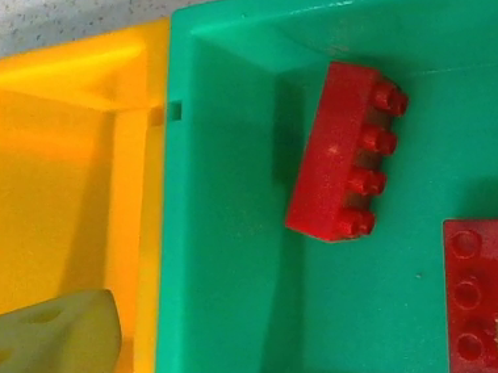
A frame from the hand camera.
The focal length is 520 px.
Prompt: Robot, how far are your fingertips from the yellow bin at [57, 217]? Report lengths in meters.
Response: 0.201

